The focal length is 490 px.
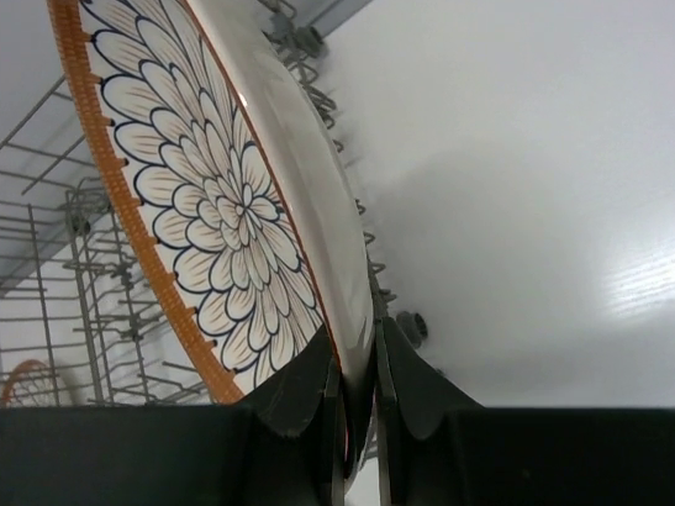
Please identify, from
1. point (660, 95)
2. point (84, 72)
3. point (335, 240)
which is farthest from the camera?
point (660, 95)

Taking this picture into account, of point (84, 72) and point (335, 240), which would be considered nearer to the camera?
point (335, 240)

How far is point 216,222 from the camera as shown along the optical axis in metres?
0.22

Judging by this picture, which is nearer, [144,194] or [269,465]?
[269,465]

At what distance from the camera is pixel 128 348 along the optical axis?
2.197 ft

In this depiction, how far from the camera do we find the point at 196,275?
9.11 inches

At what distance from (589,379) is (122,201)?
345 millimetres

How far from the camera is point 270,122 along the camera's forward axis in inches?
3.60

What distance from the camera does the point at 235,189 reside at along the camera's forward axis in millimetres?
195

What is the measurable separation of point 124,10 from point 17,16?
0.40 meters

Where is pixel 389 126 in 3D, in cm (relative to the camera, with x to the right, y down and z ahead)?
(5.2, -12.7, 48.5)

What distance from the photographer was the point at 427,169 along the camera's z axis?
1.491ft

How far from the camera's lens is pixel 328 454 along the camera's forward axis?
8.5cm

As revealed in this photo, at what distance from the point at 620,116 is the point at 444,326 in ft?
0.74

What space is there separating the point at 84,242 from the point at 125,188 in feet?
1.78

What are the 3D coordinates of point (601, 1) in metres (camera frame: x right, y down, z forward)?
(0.217, -0.207, 0.385)

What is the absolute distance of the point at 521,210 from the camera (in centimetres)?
40.0
